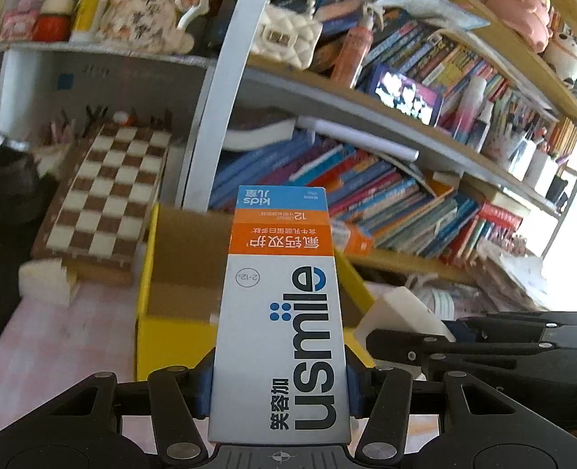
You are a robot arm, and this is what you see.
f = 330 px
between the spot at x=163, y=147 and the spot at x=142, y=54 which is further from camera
spot at x=163, y=147

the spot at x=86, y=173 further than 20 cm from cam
yes

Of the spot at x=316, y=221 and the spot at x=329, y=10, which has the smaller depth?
spot at x=316, y=221

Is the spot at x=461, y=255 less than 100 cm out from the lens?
yes

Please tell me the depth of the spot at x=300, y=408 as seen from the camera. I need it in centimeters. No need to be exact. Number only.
10

